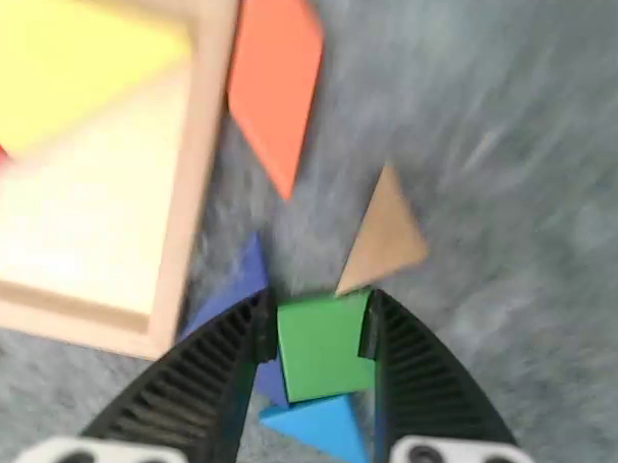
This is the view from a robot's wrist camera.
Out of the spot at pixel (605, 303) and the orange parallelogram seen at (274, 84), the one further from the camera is the spot at pixel (605, 303).
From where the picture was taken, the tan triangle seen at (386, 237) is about 16 centimeters away.
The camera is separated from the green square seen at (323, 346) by 16 centimeters.
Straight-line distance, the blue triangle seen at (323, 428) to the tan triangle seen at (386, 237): 7 centimeters.
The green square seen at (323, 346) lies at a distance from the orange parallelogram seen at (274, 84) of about 9 centimeters.
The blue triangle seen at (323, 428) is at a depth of 17 centimeters.
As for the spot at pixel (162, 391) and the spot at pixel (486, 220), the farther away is the spot at pixel (486, 220).
